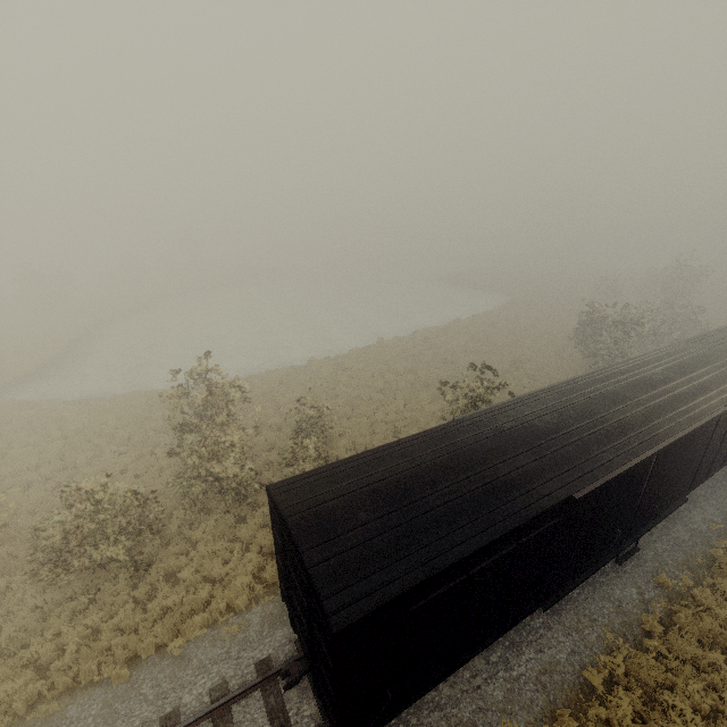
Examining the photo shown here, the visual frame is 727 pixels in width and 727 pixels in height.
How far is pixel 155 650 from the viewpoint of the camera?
32.3 ft

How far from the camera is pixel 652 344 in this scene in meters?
30.7

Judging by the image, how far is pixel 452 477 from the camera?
7789 mm

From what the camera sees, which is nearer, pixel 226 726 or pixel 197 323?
pixel 226 726

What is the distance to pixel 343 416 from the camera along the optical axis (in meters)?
20.8

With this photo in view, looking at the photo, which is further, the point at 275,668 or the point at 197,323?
the point at 197,323

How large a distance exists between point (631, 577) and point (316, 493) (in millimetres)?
10714

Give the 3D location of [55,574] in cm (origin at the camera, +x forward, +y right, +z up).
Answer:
(1013, -860, -587)

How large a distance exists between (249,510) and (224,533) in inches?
48.9

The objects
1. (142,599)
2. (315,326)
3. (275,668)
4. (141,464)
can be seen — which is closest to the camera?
(275,668)

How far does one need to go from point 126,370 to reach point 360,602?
29.0 meters

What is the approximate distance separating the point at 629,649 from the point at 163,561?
13959 mm

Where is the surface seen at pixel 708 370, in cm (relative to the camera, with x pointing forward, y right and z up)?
(1290, 1223, -26)

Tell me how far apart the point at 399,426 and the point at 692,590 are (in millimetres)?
12323

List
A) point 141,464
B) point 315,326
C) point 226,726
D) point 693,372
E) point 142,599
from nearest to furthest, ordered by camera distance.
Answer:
point 226,726
point 142,599
point 693,372
point 141,464
point 315,326

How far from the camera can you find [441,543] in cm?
645

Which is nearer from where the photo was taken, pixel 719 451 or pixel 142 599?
pixel 142 599

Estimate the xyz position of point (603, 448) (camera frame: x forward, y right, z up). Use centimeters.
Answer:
(894, 591, -208)

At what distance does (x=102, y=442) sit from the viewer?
717 inches

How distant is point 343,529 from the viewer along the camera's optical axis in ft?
21.4
